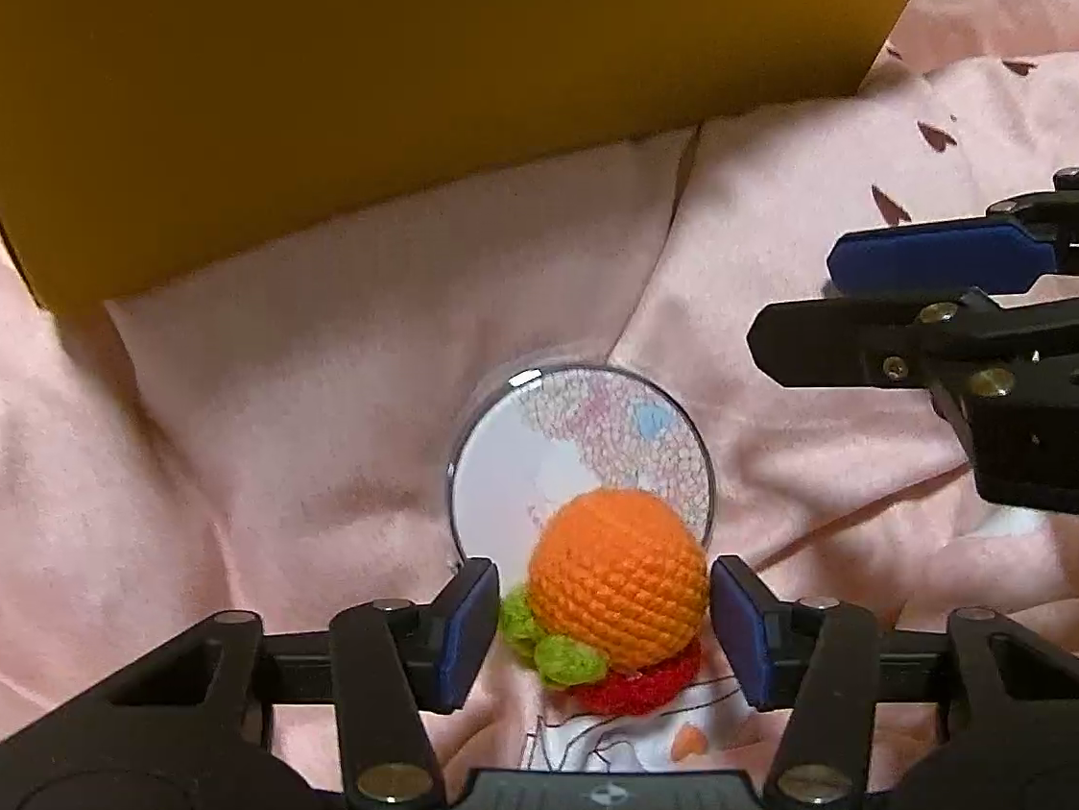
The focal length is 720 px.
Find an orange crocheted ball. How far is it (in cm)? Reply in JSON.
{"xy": [616, 570], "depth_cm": 14.0}
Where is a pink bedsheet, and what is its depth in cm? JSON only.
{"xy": [52, 492], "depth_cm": 12.1}
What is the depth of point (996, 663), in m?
0.078
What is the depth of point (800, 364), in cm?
14.6
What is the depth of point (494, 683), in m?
0.162
